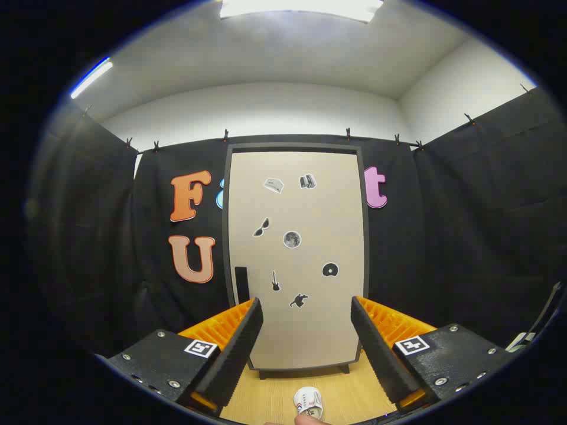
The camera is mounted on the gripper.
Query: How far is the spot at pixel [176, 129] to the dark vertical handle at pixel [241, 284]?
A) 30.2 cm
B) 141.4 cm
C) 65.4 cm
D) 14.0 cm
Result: B
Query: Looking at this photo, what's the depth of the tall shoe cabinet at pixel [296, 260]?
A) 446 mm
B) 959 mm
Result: A
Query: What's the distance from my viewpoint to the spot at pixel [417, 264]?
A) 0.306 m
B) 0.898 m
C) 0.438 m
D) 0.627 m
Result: B
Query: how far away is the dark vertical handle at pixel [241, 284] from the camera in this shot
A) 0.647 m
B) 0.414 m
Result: B
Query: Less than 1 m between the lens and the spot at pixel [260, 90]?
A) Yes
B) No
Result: B
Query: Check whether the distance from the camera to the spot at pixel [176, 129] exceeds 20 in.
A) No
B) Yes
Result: B
